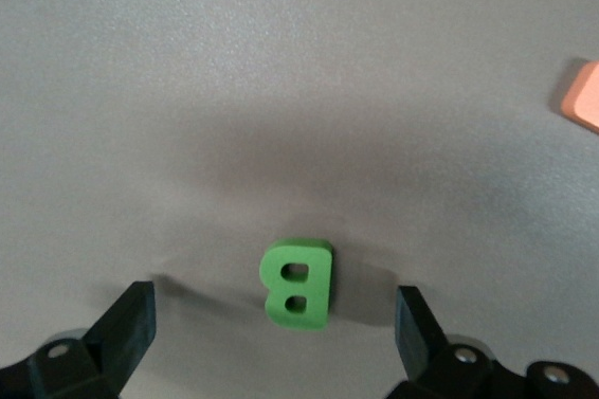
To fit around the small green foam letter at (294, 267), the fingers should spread 2.3 cm.
